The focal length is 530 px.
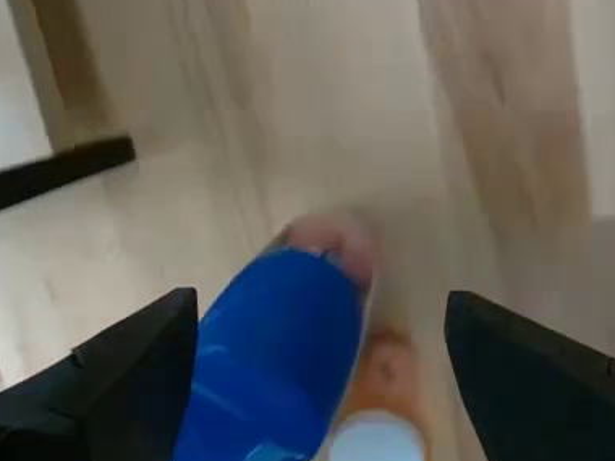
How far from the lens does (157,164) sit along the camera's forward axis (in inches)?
7.95

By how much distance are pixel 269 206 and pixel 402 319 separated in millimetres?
65

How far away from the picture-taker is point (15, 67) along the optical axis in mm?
154

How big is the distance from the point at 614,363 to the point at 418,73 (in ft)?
0.40

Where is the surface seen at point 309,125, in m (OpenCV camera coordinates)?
(0.001, -0.037, 0.186)

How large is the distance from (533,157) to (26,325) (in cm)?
21.9

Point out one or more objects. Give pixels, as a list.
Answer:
- blue-capped white bottle [266, 369]

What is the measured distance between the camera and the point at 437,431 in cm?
20.2

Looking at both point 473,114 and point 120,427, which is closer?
point 120,427

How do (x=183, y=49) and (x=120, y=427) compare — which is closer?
(x=120, y=427)

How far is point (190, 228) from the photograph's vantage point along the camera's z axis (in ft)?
0.67

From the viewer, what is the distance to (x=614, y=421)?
0.207ft

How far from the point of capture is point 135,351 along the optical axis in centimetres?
7.3

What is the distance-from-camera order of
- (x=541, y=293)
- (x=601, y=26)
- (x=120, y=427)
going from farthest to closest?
1. (x=541, y=293)
2. (x=601, y=26)
3. (x=120, y=427)

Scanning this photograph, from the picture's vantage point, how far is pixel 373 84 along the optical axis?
0.587 feet

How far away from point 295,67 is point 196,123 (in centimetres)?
4.3

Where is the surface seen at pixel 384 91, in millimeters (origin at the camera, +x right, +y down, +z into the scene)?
(26, -47, 179)

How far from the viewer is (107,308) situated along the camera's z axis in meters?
0.22
